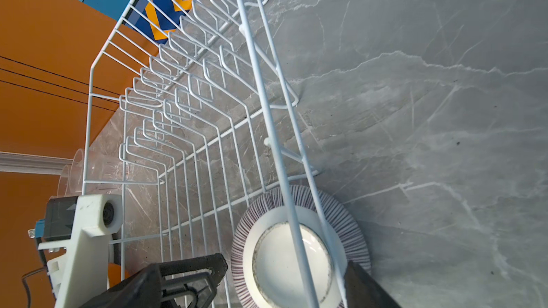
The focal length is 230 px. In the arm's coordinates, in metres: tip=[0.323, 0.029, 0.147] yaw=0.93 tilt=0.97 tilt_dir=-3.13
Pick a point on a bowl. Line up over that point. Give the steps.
Bowl: at (290, 265)
Spot straight below the gripper: (317, 252)
Offset right in the image ≈ -0.015 m
Offset up in the image ≈ -0.007 m
Image right, in the arm's axes = (cos(yaw), sin(yaw)) = (cos(0.93), sin(0.93)) = (0.598, 0.802)
Image up, in the arm's axes = (-sin(yaw), cos(yaw)) = (-0.802, 0.598)
Move = offset right × image right + offset up × image up = -0.015 × (0.598, 0.802) + (-0.007) × (-0.802, 0.598) = (-0.003, -0.016) m
Target = tip + move = (0.323, 0.029) + (-0.003, -0.016) = (0.320, 0.013) m
Length of the move = √((-0.003)² + (-0.016)²) = 0.016 m
Lined up before the move (within 0.02 m)? 0.016 < 0.02, so yes
